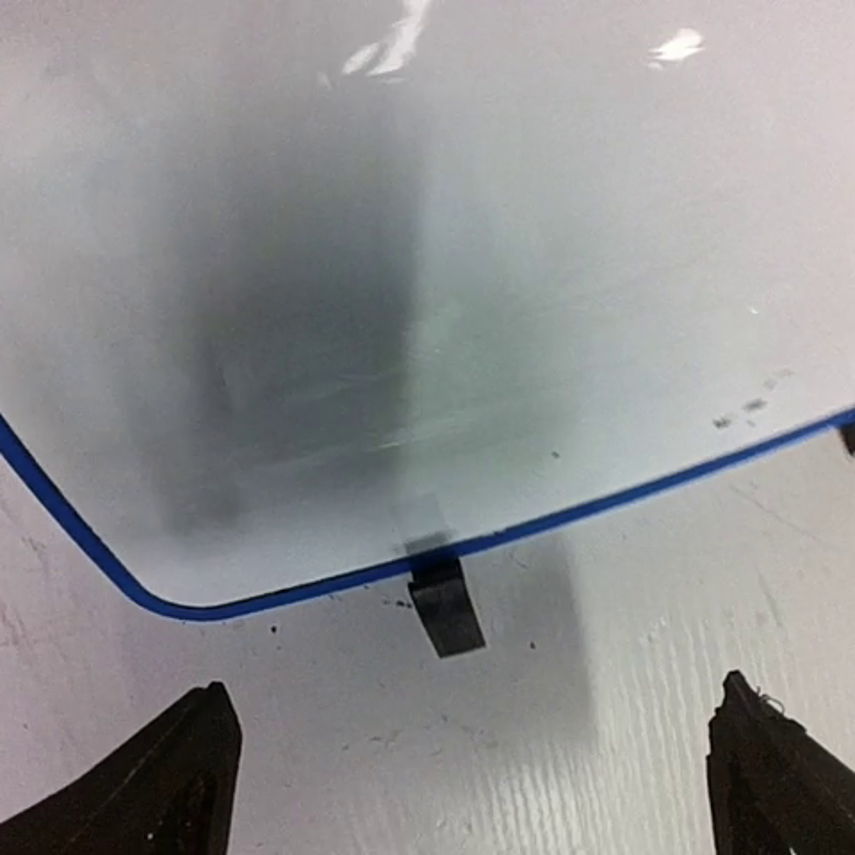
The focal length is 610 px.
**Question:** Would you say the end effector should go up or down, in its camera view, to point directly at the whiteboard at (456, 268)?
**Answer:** up

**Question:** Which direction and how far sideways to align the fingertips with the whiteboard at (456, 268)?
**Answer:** left 0.4 cm

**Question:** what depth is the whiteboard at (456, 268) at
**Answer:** 9.8 cm

